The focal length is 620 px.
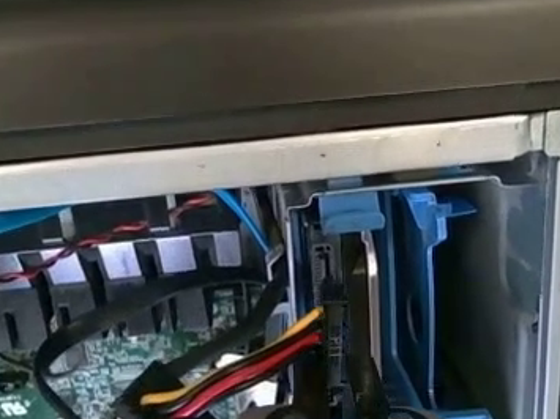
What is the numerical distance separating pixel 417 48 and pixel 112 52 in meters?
0.068

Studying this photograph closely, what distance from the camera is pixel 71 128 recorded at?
0.140 meters

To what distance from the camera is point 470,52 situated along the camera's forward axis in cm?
14.1

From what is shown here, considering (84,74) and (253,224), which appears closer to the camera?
(84,74)

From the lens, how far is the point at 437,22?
0.139m

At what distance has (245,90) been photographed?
13.9 centimetres

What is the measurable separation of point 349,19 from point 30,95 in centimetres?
7.2

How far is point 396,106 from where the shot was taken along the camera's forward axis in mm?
144

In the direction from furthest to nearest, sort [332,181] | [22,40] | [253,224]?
1. [253,224]
2. [332,181]
3. [22,40]

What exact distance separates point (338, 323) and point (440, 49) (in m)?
0.083

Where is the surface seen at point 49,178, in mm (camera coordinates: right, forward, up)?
(-53, 143, 7)

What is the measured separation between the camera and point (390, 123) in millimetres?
145

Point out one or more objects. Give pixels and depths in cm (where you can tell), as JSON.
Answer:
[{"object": "disk", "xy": [355, 287], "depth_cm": 17.9}, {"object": "blue carrier", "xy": [433, 274]}]

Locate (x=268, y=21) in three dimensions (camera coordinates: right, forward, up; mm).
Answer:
(-2, 137, 42)

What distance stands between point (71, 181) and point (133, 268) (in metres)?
0.091

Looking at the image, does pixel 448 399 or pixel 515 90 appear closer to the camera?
pixel 515 90

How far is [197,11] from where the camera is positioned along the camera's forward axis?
0.136 metres

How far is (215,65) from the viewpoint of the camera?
5.40 inches
